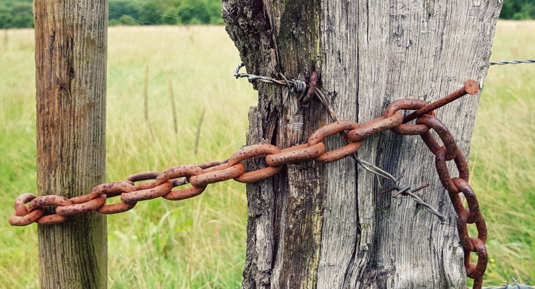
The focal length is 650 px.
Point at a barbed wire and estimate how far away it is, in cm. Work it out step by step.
Position in the image: (361, 162)
Endpoints: (241, 62), (443, 221)
Span in the image = √((443 − 241)² + (221 − 62)²) = 257 px
Real span ≈ 24.0 cm
Depth = focal length × real span ÷ span in the image = 650 × 24.0 ÷ 257 = 60.7 cm
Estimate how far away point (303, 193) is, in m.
0.61
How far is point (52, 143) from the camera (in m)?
0.63
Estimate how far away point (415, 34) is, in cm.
58.7
